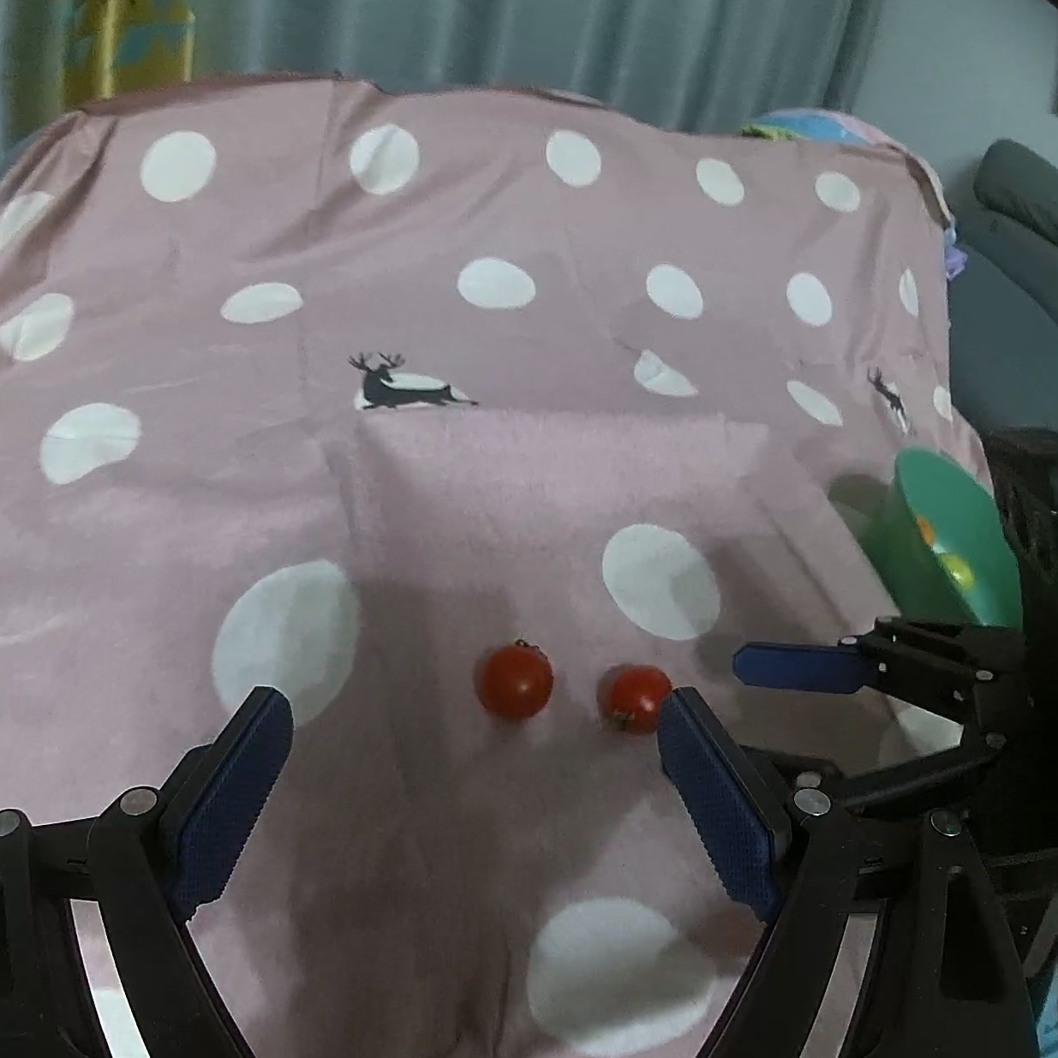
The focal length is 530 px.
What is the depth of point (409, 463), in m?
0.25
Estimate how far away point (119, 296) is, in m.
0.33
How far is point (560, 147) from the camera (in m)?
0.43
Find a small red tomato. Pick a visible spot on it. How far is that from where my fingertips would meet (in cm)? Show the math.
Where the fingertips would meet: at (474, 686), depth ≈ 13.1 cm
Small red tomato: at (516, 676), depth ≈ 19.1 cm
Forward = object depth − fingertip depth = 19.1 − 13.1 = 6.0 cm
Right of the fingertips ≈ 1.5 cm
Down from the fingertips ≈ 1.2 cm
Straight-line distance = √(forward² + right² + down²) = √(6.0² + 1.5² + 1.2²) = 6.3 cm
